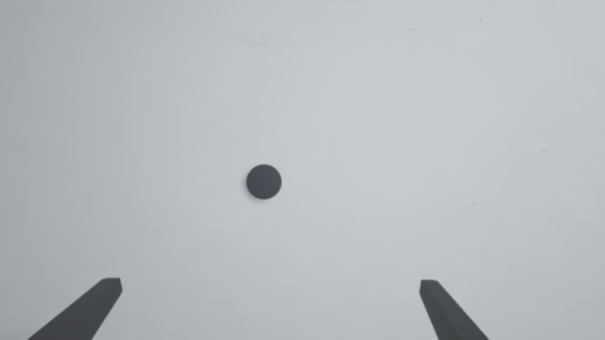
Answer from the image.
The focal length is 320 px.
whether pixel [531, 30] is farther from the viewer than pixel [189, 195]
Answer yes or no.
Yes.
How far into the scene is the coin at [264, 181], counting from the camera? Measure in cm.
Relative to the camera, the coin at [264, 181] sits at a depth of 19.3 cm.
Determine whether pixel [286, 67] or pixel [58, 136] is closer to the camera.
Looking at pixel [286, 67] and pixel [58, 136], what sits nearer the lens is pixel [58, 136].
